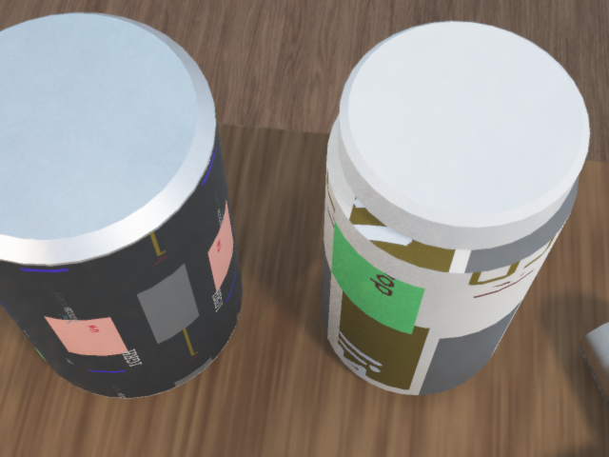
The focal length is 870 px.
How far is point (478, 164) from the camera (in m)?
0.193
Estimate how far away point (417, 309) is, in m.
0.225
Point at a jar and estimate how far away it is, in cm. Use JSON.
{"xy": [443, 199], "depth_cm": 18.9}
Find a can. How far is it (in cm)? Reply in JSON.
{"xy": [113, 205], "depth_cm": 20.0}
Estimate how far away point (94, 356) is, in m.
0.251
